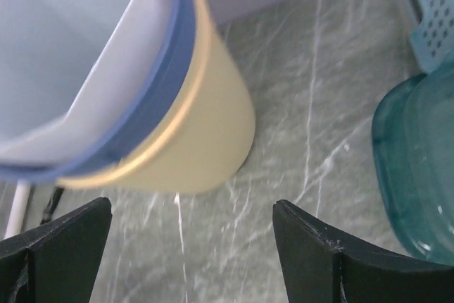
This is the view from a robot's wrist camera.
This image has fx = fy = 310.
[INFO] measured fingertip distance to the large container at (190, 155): 0.164 m
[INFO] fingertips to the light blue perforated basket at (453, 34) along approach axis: 0.228 m
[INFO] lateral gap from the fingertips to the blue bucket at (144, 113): left: 0.036 m
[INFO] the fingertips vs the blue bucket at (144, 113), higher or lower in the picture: lower
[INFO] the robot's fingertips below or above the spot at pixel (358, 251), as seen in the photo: above
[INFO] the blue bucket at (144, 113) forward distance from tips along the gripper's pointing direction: 0.085 m
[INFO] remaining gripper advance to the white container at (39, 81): 0.214 m
